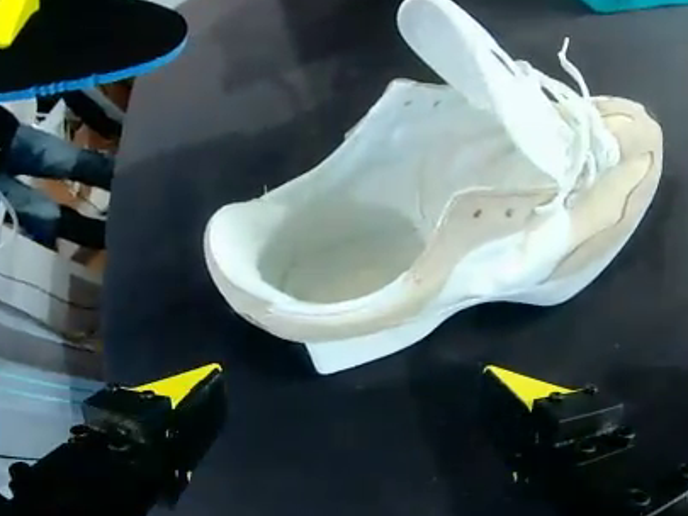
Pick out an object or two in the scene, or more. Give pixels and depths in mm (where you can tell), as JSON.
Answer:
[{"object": "shoe", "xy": [464, 216], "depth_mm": 128}, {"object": "insole", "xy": [41, 44]}]

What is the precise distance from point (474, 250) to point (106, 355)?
35.6 centimetres

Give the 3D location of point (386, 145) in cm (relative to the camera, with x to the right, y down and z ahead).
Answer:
(2.1, -5.7, 17.4)

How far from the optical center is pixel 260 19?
43.3cm

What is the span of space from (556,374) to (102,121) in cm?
201.9

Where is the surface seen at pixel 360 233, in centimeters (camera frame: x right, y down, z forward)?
(1.0, -1.5, 22.0)

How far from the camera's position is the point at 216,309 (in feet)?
0.903

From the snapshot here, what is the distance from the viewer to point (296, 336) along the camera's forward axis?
0.534ft

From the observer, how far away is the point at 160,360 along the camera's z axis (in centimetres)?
27.6

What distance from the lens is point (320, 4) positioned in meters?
0.401

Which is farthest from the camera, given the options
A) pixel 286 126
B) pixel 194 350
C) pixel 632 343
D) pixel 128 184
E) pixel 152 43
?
pixel 128 184

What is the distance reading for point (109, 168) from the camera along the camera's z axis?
1.041 metres

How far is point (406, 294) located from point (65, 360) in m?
0.675

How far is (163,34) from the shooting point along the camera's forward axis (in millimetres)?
121

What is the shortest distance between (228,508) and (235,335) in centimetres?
14.1

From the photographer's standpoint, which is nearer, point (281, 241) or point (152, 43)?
point (152, 43)

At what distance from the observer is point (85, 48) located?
9.8 cm

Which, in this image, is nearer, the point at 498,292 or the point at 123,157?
the point at 498,292
